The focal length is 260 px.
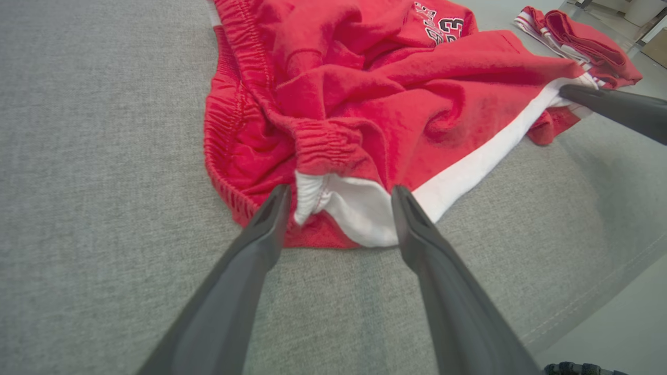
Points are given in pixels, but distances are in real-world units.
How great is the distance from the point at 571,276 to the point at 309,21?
0.223m

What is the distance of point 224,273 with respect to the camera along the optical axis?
68 millimetres

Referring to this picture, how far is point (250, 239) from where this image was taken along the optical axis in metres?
0.080

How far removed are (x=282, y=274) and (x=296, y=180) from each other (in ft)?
0.145

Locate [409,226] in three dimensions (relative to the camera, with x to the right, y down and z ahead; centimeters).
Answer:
(2.6, 1.6, 8.7)

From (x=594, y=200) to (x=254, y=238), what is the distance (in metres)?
0.258

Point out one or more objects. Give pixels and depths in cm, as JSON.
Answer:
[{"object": "white hem", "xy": [359, 208], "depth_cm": 12.0}]

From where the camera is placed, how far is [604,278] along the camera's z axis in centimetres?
15.7

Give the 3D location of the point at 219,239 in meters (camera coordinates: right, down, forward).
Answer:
(-0.051, 0.027, 0.114)

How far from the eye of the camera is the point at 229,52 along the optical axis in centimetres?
16.6

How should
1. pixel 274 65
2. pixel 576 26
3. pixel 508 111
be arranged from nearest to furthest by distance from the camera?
pixel 274 65 < pixel 508 111 < pixel 576 26

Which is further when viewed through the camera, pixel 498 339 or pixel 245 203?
pixel 245 203

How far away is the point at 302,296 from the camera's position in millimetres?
115

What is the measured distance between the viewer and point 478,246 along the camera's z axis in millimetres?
146

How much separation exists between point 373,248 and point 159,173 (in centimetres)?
11.2

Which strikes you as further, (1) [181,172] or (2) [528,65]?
(2) [528,65]

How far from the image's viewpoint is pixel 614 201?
198 millimetres

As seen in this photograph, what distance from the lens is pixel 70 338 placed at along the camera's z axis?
8.2 cm
